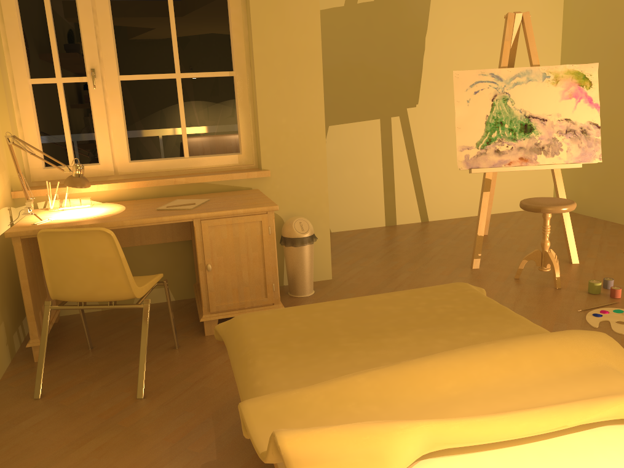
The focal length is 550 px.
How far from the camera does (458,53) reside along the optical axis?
5.37 metres

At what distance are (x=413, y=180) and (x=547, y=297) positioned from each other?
235cm

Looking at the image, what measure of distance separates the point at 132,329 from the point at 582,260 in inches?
129

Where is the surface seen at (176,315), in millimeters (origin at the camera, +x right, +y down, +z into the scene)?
(-857, 518, 3458)

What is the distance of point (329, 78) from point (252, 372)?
382cm

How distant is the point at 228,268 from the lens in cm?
308

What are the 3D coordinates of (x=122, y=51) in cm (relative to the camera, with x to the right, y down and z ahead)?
(-120, -116, 346)

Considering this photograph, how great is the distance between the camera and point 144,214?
9.83 ft

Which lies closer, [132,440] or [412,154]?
[132,440]

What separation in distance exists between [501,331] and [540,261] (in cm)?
194

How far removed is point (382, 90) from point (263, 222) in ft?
8.93

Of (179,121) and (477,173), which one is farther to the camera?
(477,173)

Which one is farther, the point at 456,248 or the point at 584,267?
the point at 456,248

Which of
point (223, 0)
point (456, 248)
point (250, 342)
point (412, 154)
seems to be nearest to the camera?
point (250, 342)

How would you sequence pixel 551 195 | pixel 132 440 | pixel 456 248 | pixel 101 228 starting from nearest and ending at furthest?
1. pixel 132 440
2. pixel 101 228
3. pixel 456 248
4. pixel 551 195

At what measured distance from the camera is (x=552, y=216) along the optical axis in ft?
18.4

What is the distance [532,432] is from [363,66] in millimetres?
4314

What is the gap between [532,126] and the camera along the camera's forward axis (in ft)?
13.0

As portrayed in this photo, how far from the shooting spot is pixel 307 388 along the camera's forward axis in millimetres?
1560

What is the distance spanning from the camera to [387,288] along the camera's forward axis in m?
3.76

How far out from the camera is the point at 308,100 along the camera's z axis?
3676 millimetres

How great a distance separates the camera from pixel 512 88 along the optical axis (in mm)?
3962

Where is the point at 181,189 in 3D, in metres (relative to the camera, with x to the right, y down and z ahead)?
(-0.86, -0.29, 3.58)
